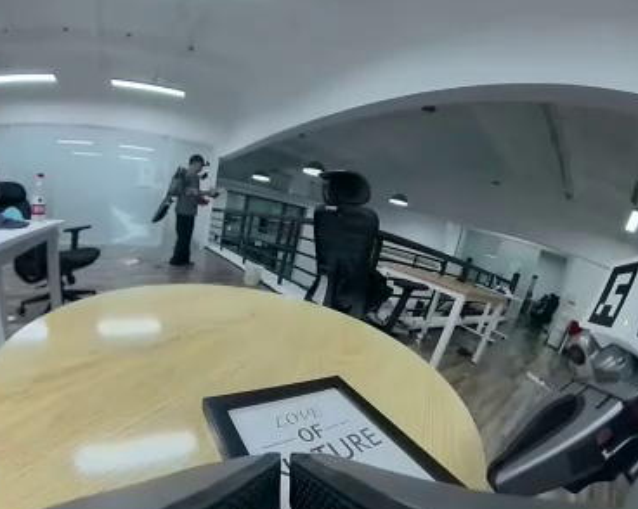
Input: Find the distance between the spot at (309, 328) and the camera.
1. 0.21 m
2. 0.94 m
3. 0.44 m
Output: 3.
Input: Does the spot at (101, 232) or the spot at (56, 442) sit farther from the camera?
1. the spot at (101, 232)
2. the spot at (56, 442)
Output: 1.
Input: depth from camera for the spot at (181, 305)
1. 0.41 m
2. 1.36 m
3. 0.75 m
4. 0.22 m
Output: 1.
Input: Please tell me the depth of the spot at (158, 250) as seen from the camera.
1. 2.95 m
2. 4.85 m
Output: 2.
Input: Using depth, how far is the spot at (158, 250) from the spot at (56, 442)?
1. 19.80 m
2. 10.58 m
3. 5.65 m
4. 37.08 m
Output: 3.
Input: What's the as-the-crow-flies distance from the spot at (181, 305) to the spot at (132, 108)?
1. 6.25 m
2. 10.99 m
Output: 1.
